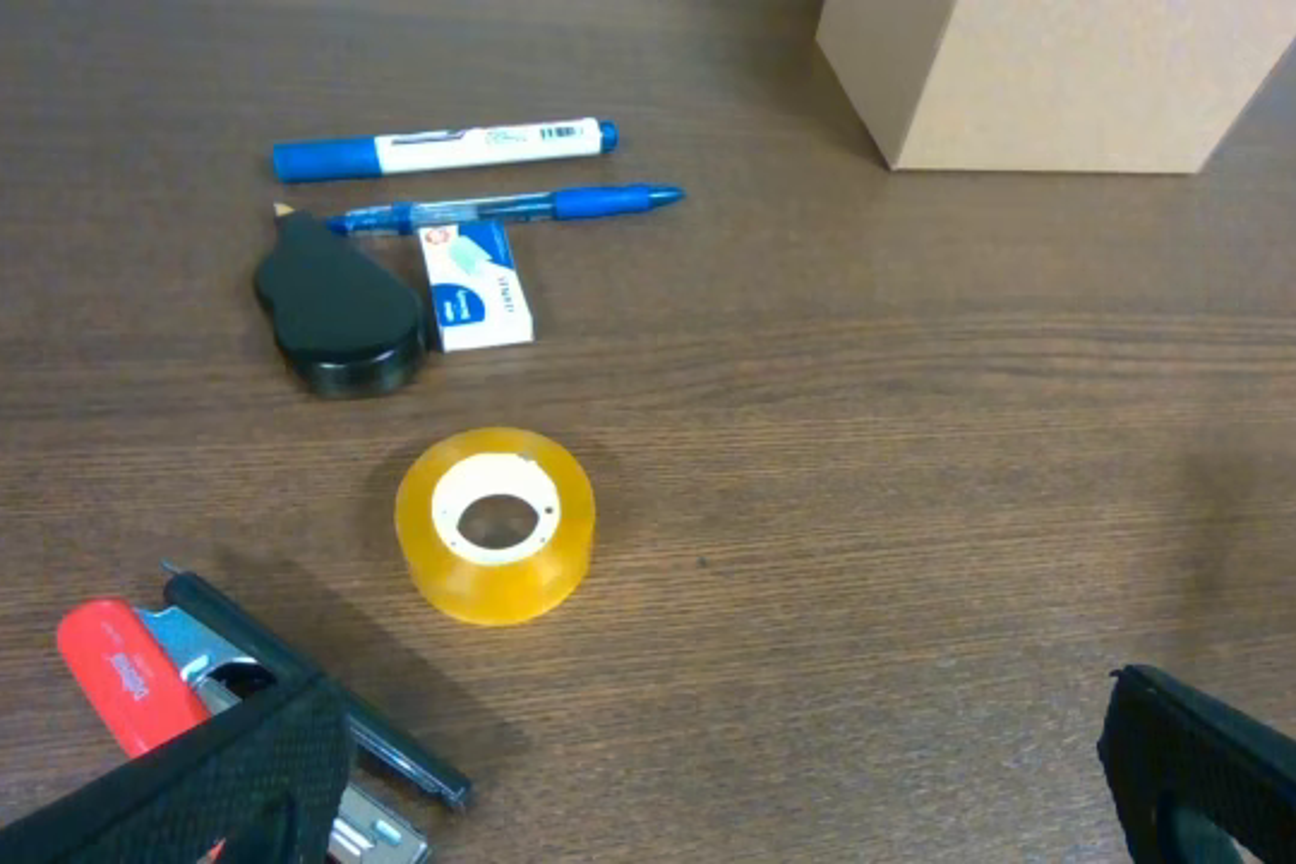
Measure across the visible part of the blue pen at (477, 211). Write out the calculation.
Actual span ≈ 13.9 cm
Edge pixels: (327, 224), (681, 195)
Span in pixels = √((681 - 327)² + (224 - 195)²) = 355 px
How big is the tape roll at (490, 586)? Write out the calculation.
Actual span ≈ 5.8 cm
Edge pixels: (495, 428), (495, 625)
Span in pixels = 625 - 428 = 197 px
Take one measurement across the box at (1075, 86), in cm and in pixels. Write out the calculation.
Actual span ≈ 20.9 cm
Edge pixels: (846, 86), (1258, 86)
Span in pixels = 1258 - 846 = 412 px
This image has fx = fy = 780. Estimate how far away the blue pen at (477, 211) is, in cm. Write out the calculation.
Distance from the camera = focal length × actual span / span in pixels = 780 × 13.9 / 355 = 30.5 cm
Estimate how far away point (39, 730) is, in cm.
18.4
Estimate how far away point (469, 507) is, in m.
0.24
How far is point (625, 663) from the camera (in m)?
0.22
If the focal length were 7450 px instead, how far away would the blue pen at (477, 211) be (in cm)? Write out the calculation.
Distance from the camera = focal length × actual span / span in pixels = 7450 × 13.9 / 355 = 291.7 cm
